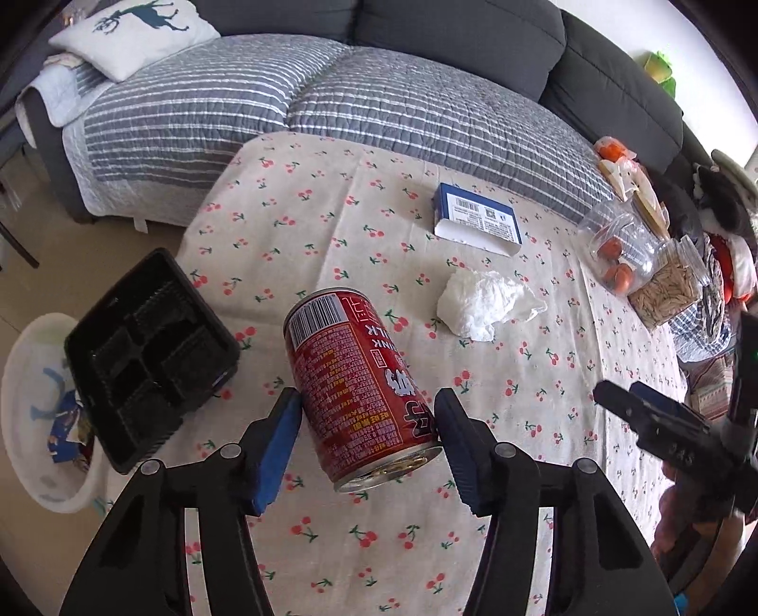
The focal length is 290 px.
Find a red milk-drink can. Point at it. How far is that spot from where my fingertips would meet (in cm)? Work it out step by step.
Where the fingertips would meet: pixel (369, 395), depth ≈ 13.1 cm
Red milk-drink can: pixel (359, 384), depth ≈ 9.9 cm
Forward = object depth - fingertip depth = 9.9 - 13.1 = -3.2 cm
Right of the fingertips ≈ -0.3 cm
Down from the fingertips ≈ -1.2 cm
Distance = √(forward² + right² + down²) = √((-3.2)² + (-0.3)² + (-1.2)²) = 3.4 cm
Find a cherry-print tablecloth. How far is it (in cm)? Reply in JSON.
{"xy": [553, 414], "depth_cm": 20.7}
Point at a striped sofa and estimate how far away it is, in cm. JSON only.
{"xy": [284, 95], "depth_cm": 31.2}
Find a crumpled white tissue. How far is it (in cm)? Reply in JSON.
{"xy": [482, 303], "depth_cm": 20.6}
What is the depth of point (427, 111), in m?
0.319
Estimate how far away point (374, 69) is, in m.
0.372
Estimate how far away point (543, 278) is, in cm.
28.0
